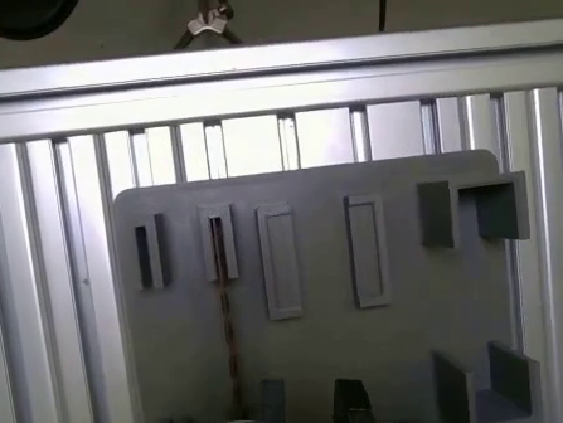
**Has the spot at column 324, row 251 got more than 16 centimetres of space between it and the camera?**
Yep

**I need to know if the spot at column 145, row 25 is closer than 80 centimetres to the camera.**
Nope

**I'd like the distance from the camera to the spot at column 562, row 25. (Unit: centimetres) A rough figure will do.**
Looks like 29 centimetres.

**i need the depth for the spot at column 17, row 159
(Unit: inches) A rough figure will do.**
10 inches.

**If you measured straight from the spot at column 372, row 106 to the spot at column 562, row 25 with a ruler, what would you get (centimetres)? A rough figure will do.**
~12 centimetres

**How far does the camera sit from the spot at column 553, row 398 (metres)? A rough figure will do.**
I'd estimate 0.29 metres.

